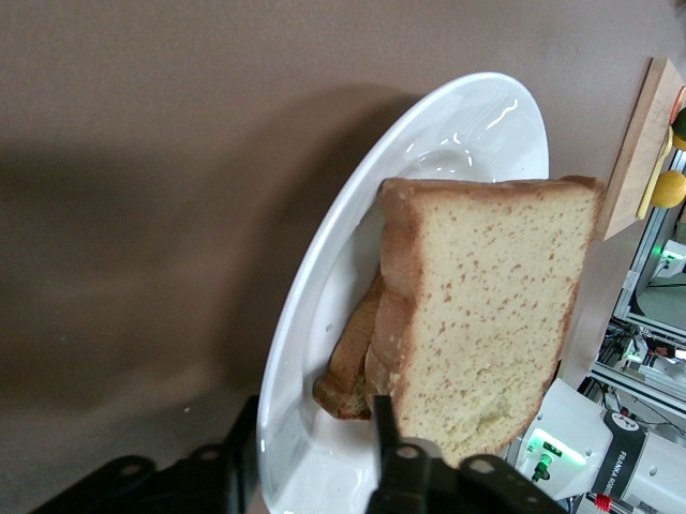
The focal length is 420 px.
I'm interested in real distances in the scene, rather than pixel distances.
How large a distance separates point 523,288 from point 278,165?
0.355ft

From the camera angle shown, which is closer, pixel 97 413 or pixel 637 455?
pixel 97 413

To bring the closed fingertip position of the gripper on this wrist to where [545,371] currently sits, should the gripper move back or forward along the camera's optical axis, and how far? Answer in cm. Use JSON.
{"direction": "forward", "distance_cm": 3.8}

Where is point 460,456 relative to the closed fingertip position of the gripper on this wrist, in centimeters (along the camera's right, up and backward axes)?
(6.2, -2.6, -2.2)

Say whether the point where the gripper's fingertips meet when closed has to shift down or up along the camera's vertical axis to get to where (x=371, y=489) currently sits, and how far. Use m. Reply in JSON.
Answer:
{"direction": "down", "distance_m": 0.059}

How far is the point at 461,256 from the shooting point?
5.55 inches

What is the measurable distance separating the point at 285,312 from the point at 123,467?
0.058 metres

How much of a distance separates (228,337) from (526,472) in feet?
2.392

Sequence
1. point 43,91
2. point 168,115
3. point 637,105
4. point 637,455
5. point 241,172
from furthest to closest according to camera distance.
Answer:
point 637,455
point 637,105
point 241,172
point 168,115
point 43,91

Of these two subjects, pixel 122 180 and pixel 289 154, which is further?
pixel 289 154

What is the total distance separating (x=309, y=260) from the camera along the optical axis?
114mm

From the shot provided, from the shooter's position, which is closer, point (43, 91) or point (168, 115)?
point (43, 91)

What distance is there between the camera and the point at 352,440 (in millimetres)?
204

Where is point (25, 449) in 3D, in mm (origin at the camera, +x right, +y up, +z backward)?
(-82, -48, -105)

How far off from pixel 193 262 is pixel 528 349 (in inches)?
5.82

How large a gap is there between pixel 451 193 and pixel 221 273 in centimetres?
7.8

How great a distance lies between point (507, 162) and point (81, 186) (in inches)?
7.33

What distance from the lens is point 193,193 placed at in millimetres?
117

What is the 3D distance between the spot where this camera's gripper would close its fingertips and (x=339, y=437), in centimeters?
3.9

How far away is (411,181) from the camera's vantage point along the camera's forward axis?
0.131 metres

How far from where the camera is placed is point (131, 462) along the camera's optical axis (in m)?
0.111

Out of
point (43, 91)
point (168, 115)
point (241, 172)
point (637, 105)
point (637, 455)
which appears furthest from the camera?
point (637, 455)

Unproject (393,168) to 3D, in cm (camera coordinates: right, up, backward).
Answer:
(1.6, 3.2, -14.4)

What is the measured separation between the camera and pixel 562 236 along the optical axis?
0.567 feet

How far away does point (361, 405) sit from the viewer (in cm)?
16.7

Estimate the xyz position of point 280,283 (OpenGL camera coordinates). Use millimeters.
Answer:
(-24, -8, -154)

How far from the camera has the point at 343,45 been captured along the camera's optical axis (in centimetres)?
14.1
